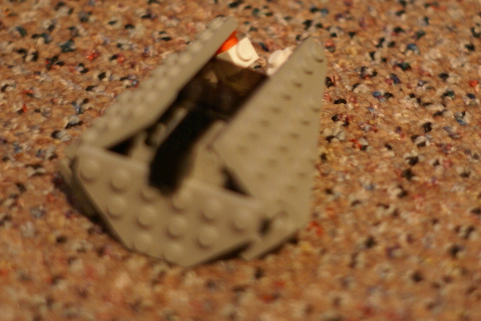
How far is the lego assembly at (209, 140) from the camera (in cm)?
52.4
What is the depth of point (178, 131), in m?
0.507
